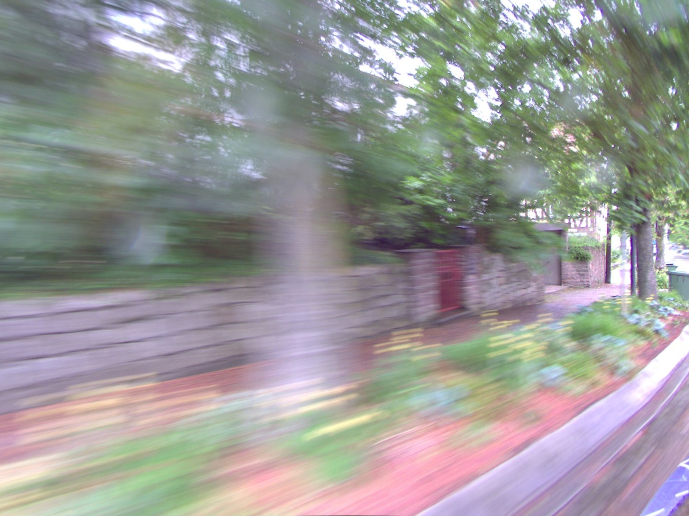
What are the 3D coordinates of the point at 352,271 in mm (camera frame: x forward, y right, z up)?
(7300, 146, -227)

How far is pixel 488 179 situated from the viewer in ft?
36.8

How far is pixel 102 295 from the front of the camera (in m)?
4.55

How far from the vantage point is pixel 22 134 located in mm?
1804

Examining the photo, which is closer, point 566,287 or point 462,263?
point 462,263

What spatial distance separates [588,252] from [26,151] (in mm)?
21095

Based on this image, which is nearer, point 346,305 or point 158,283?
point 158,283

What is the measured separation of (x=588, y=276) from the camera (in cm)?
1914

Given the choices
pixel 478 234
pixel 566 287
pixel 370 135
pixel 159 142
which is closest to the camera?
pixel 159 142

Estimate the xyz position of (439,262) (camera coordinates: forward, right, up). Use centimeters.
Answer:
(1081, 242, -11)

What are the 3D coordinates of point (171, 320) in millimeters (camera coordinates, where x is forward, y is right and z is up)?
(5025, -2016, -699)

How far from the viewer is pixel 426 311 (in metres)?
8.59

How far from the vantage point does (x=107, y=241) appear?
554 cm

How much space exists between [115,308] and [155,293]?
0.44 m

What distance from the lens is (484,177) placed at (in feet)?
32.5

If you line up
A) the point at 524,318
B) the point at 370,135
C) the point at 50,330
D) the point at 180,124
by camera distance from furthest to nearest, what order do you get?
the point at 524,318
the point at 50,330
the point at 370,135
the point at 180,124

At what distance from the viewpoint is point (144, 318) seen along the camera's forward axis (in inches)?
196

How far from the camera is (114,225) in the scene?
245 inches

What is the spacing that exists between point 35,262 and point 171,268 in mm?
1282

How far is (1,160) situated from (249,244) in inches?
190

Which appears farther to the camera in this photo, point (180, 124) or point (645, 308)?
point (645, 308)

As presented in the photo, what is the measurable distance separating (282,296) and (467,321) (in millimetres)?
4576

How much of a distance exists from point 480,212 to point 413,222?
6.20ft
